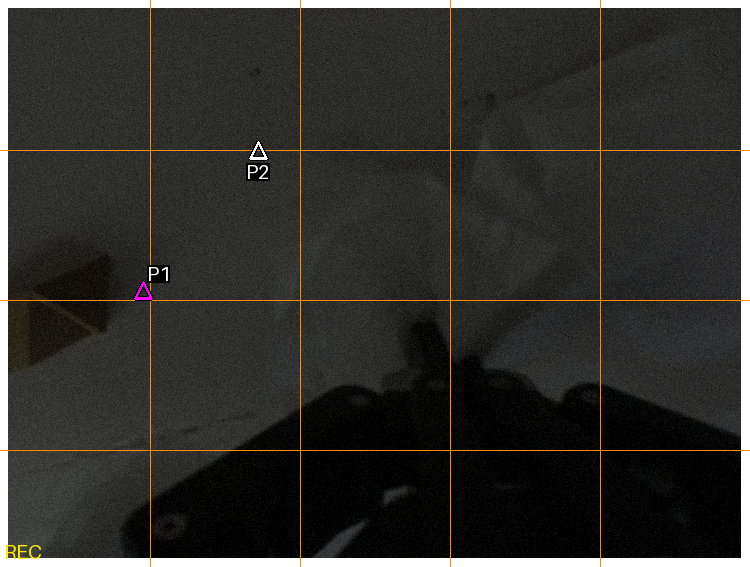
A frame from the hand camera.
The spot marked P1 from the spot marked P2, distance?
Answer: 0.060 meters.
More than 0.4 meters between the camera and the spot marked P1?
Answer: No.
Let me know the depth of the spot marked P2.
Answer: 0.158 meters.
